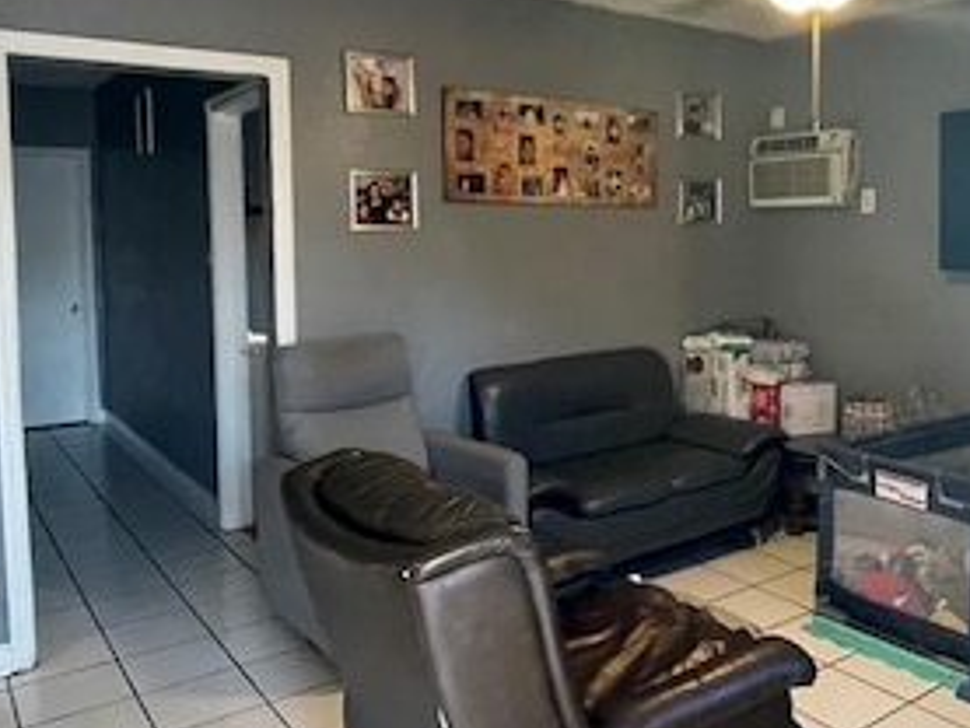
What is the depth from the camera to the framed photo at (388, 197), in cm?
373.0
